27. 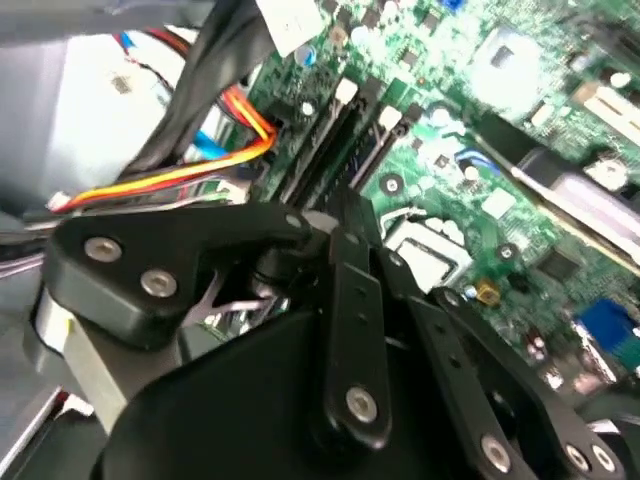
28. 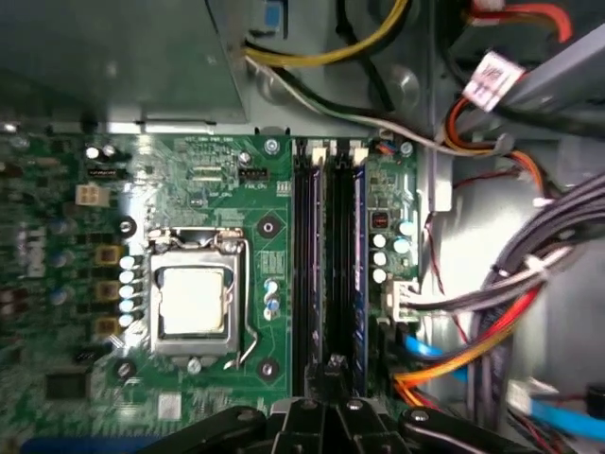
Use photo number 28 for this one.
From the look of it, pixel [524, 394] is 6in from the camera.
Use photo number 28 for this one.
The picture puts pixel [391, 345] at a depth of 7in.
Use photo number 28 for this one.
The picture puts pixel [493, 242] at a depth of 9in.
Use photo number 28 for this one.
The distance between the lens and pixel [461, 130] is 7in.
